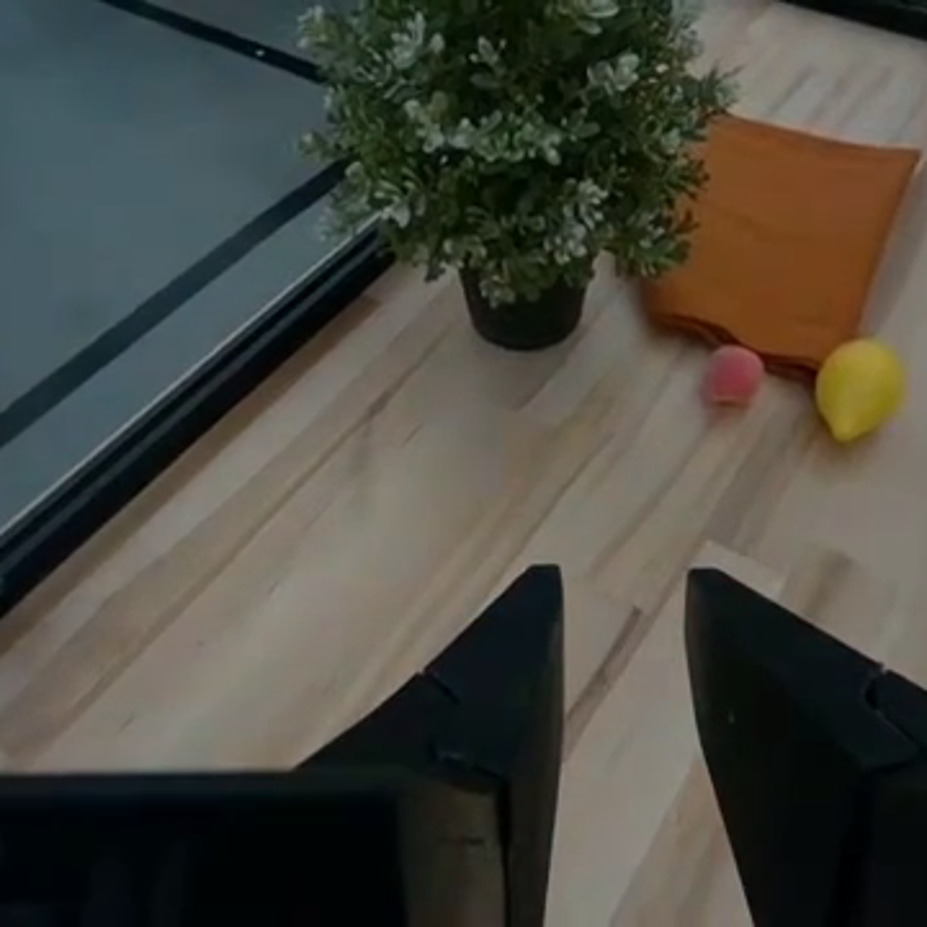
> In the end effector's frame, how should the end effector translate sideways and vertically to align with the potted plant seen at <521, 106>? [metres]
0.023 metres to the left; 0.079 metres up.
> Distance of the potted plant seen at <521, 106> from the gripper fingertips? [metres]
Around 0.277 metres.
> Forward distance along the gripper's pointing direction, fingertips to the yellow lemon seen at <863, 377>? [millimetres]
Around 312 millimetres.
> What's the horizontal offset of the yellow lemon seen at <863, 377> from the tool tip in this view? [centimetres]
14.5 centimetres to the right.
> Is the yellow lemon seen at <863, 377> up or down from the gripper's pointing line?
Down.
